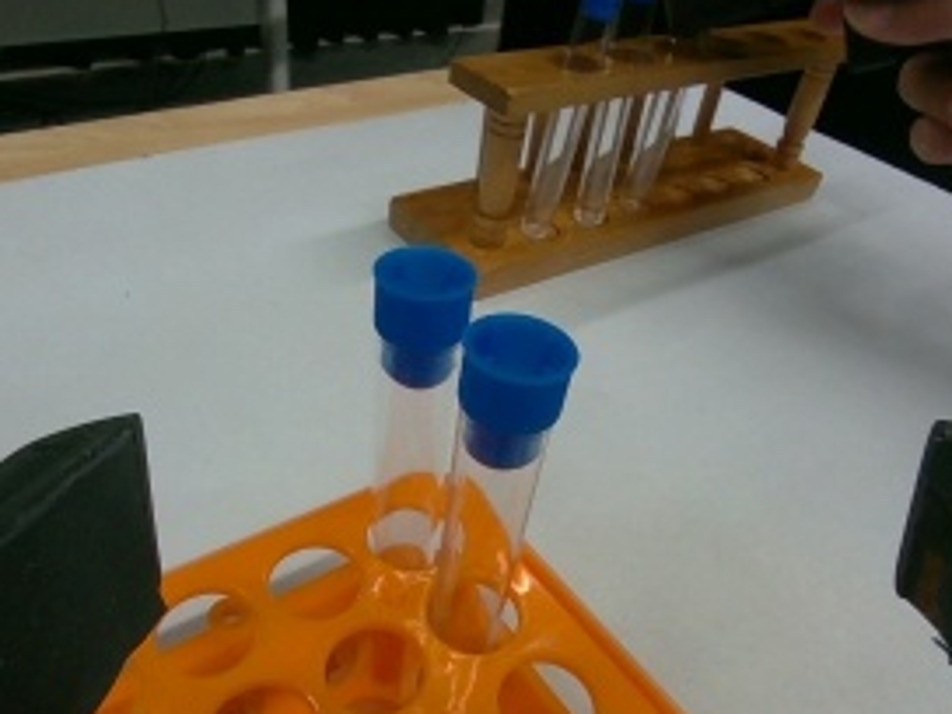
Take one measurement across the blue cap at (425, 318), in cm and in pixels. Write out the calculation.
True span ≈ 2.2 cm
Endpoints: (425, 250), (425, 386)
Apparent span = 386 - 250 = 136 px
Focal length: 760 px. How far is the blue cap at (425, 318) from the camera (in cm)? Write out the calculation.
Distance = focal length × true span / apparent span = 760 × 2.2 / 136 = 12.3 cm
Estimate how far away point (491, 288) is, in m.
0.315
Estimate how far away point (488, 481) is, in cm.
11.9
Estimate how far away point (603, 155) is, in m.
0.328
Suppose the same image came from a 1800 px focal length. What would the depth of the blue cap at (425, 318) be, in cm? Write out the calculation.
Distance = focal length × true span / apparent span = 1800 × 2.2 / 136 = 29.1 cm
